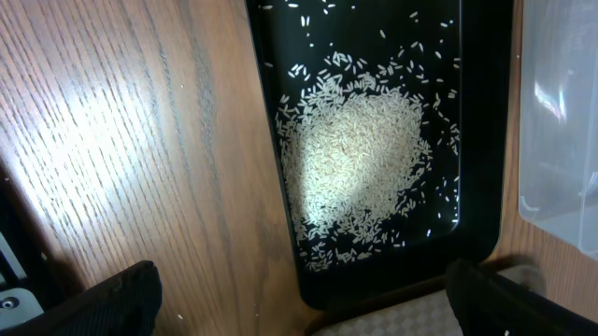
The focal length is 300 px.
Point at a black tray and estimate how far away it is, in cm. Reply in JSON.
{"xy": [346, 284], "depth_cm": 28.5}
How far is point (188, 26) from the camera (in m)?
0.21
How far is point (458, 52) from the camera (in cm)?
25.4
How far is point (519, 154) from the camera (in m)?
0.30
